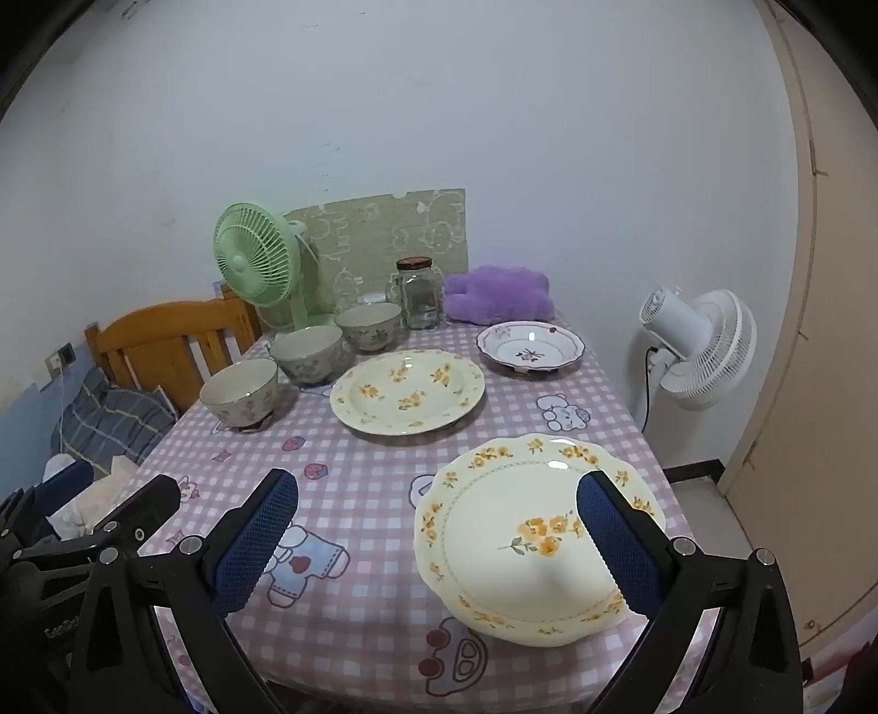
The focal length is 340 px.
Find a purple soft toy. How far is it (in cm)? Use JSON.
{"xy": [486, 296], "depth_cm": 65.8}
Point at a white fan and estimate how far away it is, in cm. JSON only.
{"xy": [708, 335], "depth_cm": 53.1}
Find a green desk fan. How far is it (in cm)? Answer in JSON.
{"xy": [254, 244], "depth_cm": 49.2}
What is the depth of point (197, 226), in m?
0.671
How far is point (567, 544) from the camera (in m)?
0.251
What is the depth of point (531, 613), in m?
0.197
